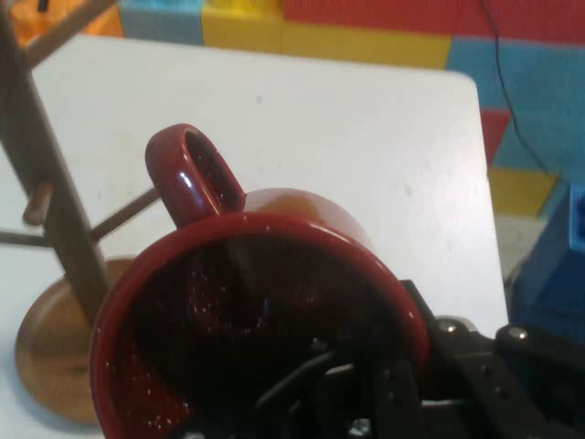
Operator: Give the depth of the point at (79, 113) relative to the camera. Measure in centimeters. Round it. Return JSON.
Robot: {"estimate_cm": 64}
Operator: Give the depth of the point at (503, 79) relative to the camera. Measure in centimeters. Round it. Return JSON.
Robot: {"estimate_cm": 107}
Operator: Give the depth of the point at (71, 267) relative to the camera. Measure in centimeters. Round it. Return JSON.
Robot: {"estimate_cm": 35}
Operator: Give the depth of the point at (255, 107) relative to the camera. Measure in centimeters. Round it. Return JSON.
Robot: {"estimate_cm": 66}
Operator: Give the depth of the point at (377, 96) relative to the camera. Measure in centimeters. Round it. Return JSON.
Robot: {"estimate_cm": 69}
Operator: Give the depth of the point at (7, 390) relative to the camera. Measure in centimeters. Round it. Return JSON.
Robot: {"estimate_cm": 43}
